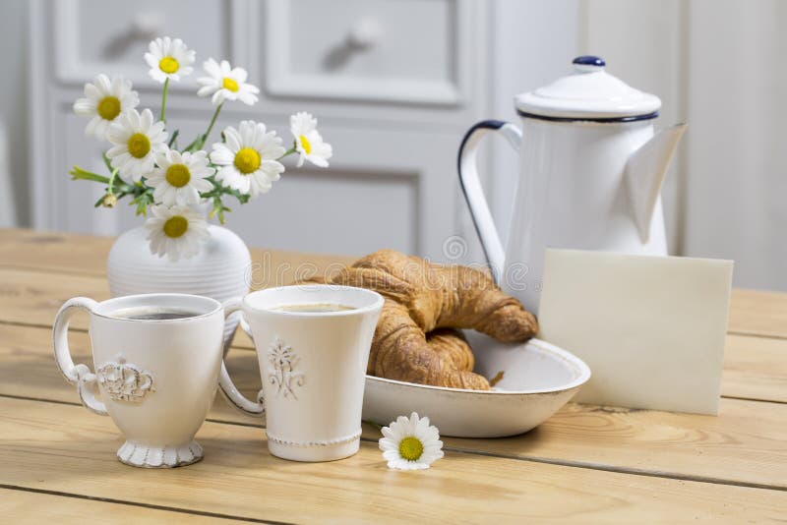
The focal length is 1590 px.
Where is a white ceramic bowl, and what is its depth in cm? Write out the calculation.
Pixel: (491, 408)
Edge pixels: (363, 412), (589, 373)
Span in the image = √((589 − 363)² + (412 − 373)²) = 229 px
Actual span ≈ 13.7 cm
Distance = focal length × actual span ÷ span in the image = 1590 × 13.7 ÷ 229 = 95.1 cm
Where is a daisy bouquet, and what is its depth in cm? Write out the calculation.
Pixel: (192, 162)
Edge pixels: (86, 133), (326, 164)
Span in the image = √((326 − 86)² + (164 − 133)²) = 242 px
Actual span ≈ 15.4 cm
Distance = focal length × actual span ÷ span in the image = 1590 × 15.4 ÷ 242 = 101.2 cm
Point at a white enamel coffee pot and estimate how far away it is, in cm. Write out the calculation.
Pixel: (575, 176)
Edge pixels: (496, 278), (639, 91)
Span in the image = √((639 − 496)² + (278 − 91)²) = 235 px
Actual span ≈ 15.7 cm
Distance = focal length × actual span ÷ span in the image = 1590 × 15.7 ÷ 235 = 106.2 cm
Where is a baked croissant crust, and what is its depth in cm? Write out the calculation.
Pixel: (431, 313)
Edge pixels: (327, 279), (527, 338)
Span in the image = √((527 − 327)² + (338 − 279)²) = 209 px
Actual span ≈ 13.3 cm
Distance = focal length × actual span ÷ span in the image = 1590 × 13.3 ÷ 209 = 101.2 cm
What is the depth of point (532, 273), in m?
1.075
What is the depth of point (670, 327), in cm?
100.6
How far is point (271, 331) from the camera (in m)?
0.894
